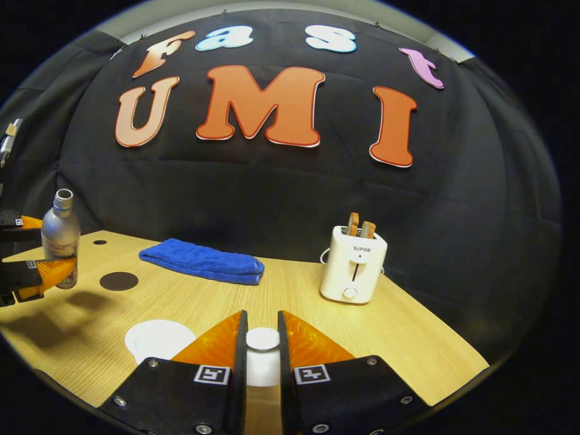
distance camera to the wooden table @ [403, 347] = 24.6 centimetres
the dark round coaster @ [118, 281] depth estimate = 32.7 centimetres
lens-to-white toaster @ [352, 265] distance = 40.9 centimetres
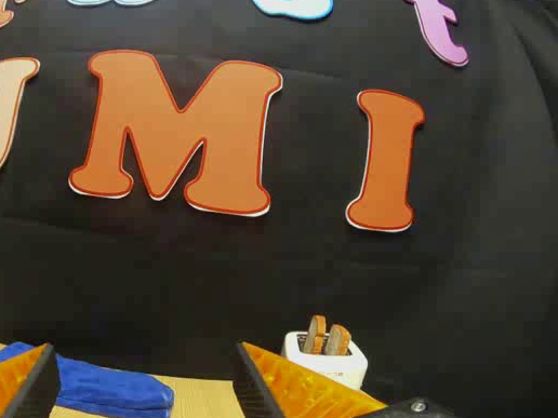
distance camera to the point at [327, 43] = 69.2 centimetres
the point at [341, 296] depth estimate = 70.2 centimetres
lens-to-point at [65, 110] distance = 56.0 centimetres
